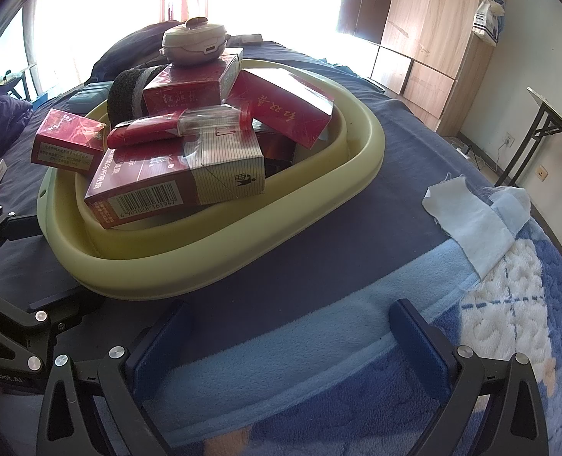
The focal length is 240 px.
Need the farther of the point at (415, 334) and the point at (332, 239) from the camera.
The point at (332, 239)

Check whether the distance from the camera to the point at (392, 365) exceeds 20 cm. Answer yes or no.
No

What's the distance from my viewpoint to the point at (460, 76) (centimetres)?
94.8 cm

Compare the depth of the point at (294, 315) and the point at (403, 76); which is closer to the camera?
The point at (294, 315)

What's the range from the camera to the point at (466, 91) (centimetres)?
107.0 cm

How much distance lies between the point at (294, 315) and the point at (466, 91), point to point (centimetres)?
190.5 cm

